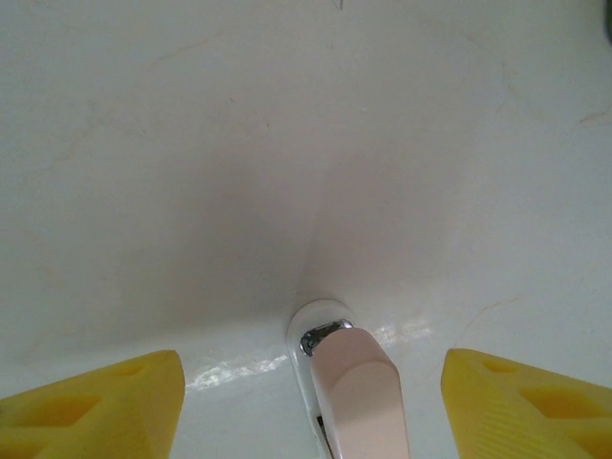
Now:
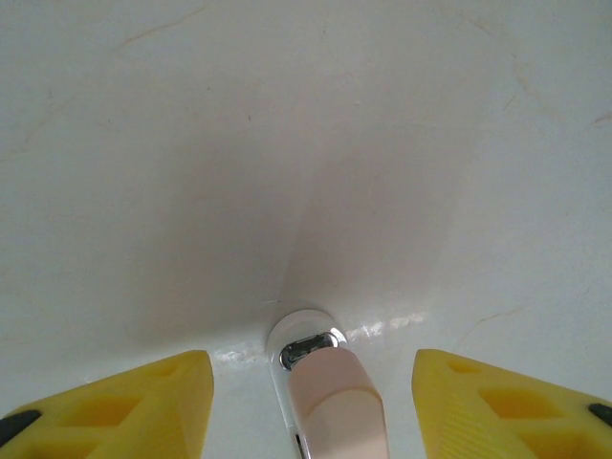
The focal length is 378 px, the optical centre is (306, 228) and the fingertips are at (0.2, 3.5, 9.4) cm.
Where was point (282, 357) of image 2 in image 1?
[302, 344]
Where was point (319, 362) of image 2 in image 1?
[338, 340]
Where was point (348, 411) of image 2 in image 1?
[370, 380]
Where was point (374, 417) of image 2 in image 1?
[391, 386]
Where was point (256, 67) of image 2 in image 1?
[273, 79]
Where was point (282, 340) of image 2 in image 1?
[302, 328]
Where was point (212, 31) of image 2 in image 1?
[234, 49]
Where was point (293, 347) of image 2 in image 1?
[311, 334]
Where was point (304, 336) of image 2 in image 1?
[321, 323]
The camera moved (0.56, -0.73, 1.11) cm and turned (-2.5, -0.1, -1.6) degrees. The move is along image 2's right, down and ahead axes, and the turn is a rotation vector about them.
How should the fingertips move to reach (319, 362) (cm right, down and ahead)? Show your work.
Same point in image 1: (338, 340)
Lens distortion: small
Without the rotation = (338, 340) rotated by (2.5, 0.1, 1.6) degrees = (335, 323)
Shift in y = 323 - 362 = -39 px
Pixels from centre = 323 - 228 = 95 px
Depth = (focal length * move down - pixels from centre * move ahead) / shift = (378 * (-0.73) - 95 * 1.11) / (-39) = (-275.94 - 105.45) / (-39) = -381.39 / (-39) = 9.8 cm
Right of the camera = (x - centre x) * depth / focal length = (319 - 306) * 9.8 / 378 = 0.3 cm
Down from the camera = (y - centre y) * depth / focal length = (362 - 228) * 9.8 / 378 = 3.5 cm
Offset = (right, down, depth) - fingertips = (0.3, 3.5, 9.8) - (0.2, 3.5, 9.4) = (0.1, 0.0, 0.4) cm
Between the fingers? yes
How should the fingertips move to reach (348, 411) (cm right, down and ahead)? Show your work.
Same point in image 1: (370, 380)
Lens distortion: small
Without the rotation = (370, 380) rotated by (2.5, 0.1, 1.6) degrees = (366, 363)
Shift in y = 363 - 411 = -48 px
Pixels from centre = 363 - 228 = 135 px
Depth = (focal length * move down - pixels from centre * move ahead) / shift = (378 * (-0.73) - 135 * 1.11) / (-48) = (-275.94 - 149.85) / (-48) = -425.79 / (-48) = 8.9 cm
Right of the camera = (x - centre x) * depth / focal length = (348 - 306) * 8.9 / 378 = 1.0 cm
Down from the camera = (y - centre y) * depth / focal length = (411 - 228) * 8.9 / 378 = 4.3 cm
Offset = (right, down, depth) - fingertips = (1.0, 4.3, 8.9) - (0.2, 3.5, 9.4) = (0.8, 0.8, -0.5) cm
Between the fingers? yes
